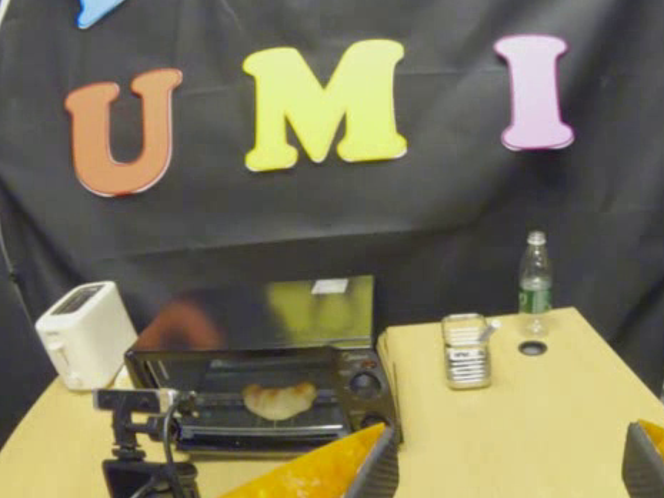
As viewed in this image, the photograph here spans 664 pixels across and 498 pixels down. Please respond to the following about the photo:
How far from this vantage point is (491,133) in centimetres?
94.7

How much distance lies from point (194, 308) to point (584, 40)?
101.2cm

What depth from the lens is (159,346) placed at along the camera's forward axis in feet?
1.806

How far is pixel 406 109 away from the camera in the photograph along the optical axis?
0.964 m

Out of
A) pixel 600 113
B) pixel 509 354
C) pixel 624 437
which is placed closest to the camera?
pixel 624 437

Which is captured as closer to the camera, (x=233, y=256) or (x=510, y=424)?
(x=510, y=424)

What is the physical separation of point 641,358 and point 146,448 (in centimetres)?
128.8

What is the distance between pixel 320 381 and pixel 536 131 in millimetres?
764

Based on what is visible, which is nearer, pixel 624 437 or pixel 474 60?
pixel 624 437

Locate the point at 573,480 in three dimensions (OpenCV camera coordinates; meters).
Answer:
(0.258, 0.317, 0.421)

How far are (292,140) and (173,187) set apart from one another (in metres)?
0.298

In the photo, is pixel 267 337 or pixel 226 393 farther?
pixel 226 393

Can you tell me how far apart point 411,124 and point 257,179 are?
1.205ft

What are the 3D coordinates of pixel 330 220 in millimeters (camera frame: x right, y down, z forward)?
(-5, -71, 1027)

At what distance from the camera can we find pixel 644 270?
0.982m

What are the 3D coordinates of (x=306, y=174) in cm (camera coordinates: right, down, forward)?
(-6.3, -18.3, 101.2)

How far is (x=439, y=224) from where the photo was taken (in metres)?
1.007

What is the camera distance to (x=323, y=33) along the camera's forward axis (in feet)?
3.079

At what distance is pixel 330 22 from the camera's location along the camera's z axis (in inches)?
36.58

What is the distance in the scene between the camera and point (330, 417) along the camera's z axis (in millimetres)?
577

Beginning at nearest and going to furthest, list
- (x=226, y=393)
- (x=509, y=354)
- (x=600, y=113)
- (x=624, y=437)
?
1. (x=624, y=437)
2. (x=226, y=393)
3. (x=509, y=354)
4. (x=600, y=113)

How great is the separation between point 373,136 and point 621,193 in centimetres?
62.8

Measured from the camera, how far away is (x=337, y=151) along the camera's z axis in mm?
1002
